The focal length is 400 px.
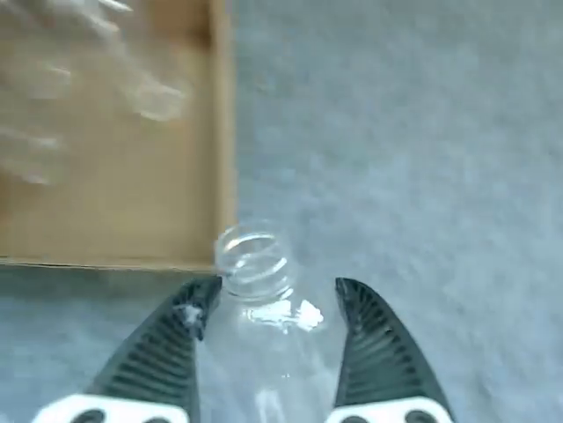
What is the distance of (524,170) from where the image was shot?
0.27m

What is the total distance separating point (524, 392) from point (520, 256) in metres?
0.09

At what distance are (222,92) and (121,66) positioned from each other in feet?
0.28

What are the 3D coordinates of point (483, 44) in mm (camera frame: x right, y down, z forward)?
(134, -117, 279)

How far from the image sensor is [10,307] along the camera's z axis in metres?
0.24

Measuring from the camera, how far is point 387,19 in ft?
0.90

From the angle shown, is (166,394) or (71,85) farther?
(71,85)

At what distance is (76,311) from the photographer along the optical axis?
24.4 centimetres

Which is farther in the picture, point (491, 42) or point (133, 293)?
point (491, 42)

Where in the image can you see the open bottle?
[254,264]

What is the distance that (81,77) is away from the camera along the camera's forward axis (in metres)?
0.26

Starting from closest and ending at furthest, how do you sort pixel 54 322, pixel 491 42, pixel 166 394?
pixel 166 394 → pixel 54 322 → pixel 491 42

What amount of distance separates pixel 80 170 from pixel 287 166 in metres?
0.13

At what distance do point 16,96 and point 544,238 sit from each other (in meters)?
0.36

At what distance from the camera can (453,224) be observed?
26.5 centimetres

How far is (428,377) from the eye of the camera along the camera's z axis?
0.264 ft

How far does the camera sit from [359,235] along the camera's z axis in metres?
0.26

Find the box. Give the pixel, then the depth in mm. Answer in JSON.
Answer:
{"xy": [113, 202], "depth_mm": 251}

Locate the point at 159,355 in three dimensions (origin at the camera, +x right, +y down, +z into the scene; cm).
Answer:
(-2.9, 3.2, 8.8)
